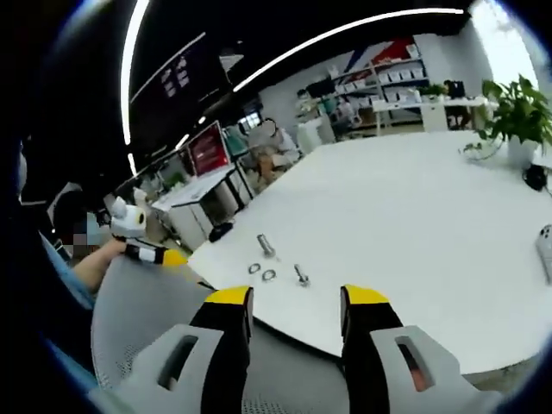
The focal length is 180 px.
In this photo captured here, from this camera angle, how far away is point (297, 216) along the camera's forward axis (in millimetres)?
582

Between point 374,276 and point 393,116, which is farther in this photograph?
point 393,116

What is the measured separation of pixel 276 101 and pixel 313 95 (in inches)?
53.46

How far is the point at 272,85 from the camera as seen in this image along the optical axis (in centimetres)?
453.1

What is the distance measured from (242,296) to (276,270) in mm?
337

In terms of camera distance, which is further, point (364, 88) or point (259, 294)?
point (364, 88)

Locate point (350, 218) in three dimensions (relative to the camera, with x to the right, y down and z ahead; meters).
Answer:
(0.166, 0.032, 0.472)

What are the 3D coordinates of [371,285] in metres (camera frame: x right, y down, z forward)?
(0.149, 0.142, 0.285)

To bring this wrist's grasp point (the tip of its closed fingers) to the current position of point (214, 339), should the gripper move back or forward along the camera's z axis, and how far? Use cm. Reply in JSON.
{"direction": "back", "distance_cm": 7.3}

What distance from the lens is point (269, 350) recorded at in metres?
0.239

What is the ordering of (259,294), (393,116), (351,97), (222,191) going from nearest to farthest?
1. (259,294)
2. (222,191)
3. (393,116)
4. (351,97)

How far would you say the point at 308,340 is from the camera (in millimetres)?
237

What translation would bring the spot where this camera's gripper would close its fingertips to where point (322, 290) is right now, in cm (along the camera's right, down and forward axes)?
(5.2, 10.5, 19.2)

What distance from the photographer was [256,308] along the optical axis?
0.329 meters

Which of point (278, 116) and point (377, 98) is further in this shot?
point (278, 116)

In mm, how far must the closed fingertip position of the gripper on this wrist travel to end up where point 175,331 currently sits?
96

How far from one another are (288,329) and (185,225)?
238.6 centimetres

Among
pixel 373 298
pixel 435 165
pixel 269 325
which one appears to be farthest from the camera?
pixel 435 165

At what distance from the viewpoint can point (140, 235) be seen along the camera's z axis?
28.0 cm

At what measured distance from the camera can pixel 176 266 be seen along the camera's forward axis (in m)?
0.283

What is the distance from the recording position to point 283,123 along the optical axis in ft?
16.291

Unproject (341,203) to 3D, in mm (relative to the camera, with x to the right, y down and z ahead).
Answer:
(164, -8, 548)

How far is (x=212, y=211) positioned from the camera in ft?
7.933

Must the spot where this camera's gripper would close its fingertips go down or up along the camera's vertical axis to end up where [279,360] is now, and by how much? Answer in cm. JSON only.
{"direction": "down", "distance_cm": 19.5}

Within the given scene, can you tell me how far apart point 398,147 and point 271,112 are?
496.7 centimetres

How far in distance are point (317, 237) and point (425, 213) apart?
0.290 meters

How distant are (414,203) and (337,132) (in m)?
4.254
